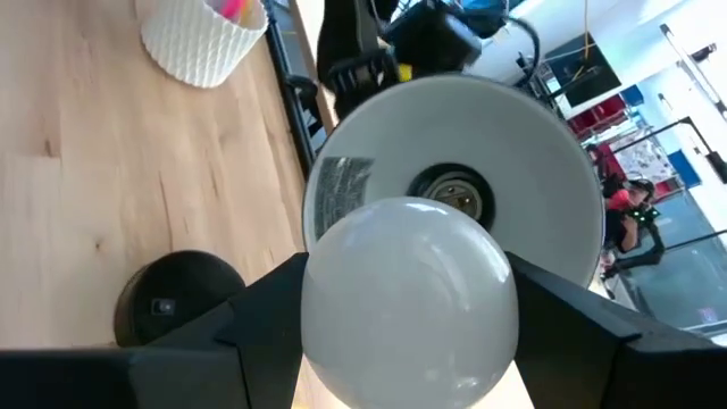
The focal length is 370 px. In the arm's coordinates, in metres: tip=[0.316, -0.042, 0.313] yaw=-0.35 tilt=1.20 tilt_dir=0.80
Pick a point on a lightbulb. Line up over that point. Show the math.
Lightbulb: pixel (406, 299)
Where the gripper would land: (89, 405)
Error right in the picture ≈ -0.018 m (measured in the arm's xy plane; from this camera angle, the point appears right of the landing spot)
Error up in the picture ≈ -0.018 m (measured in the arm's xy plane; from this camera angle, the point appears above the landing spot)
Picture right, in the arm's axes = (cos(yaw), sin(yaw)) = (cos(-0.35), sin(-0.35)) = (0.939, -0.343)
Picture up, in the arm's axes = (-sin(yaw), cos(yaw)) = (0.343, 0.939)
Move = error right × picture right + error up × picture up = -0.018 × (0.939, -0.343) + (-0.018) × (0.343, 0.939) = (-0.023, -0.011) m
Target = tip + move = (0.316, -0.042) + (-0.023, -0.011) = (0.293, -0.053) m
Length of the move = √((-0.023)² + (-0.011)²) = 0.025 m
Lined up before the move (within 0.02 m)? 0.025 ≥ 0.02, so no
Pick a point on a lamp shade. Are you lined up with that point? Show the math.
Lamp shade: pixel (500, 142)
Where the gripper would land: (89, 405)
Error right in the picture ≈ 0.055 m
Error up in the picture ≈ 0.083 m
Picture right, in the arm's axes = (cos(yaw), sin(yaw)) = (cos(-0.35), sin(-0.35)) = (0.939, -0.343)
Picture up, in the arm's axes = (-sin(yaw), cos(yaw)) = (0.343, 0.939)
Move = error right × picture right + error up × picture up = 0.055 × (0.939, -0.343) + 0.083 × (0.343, 0.939) = (0.080, 0.059) m
Target = tip + move = (0.316, -0.042) + (0.080, 0.059) = (0.396, 0.017) m
Length of the move = √(0.080² + 0.059²) = 0.099 m
Lined up (within 0.02 m)? 0.099 ≥ 0.02, so no
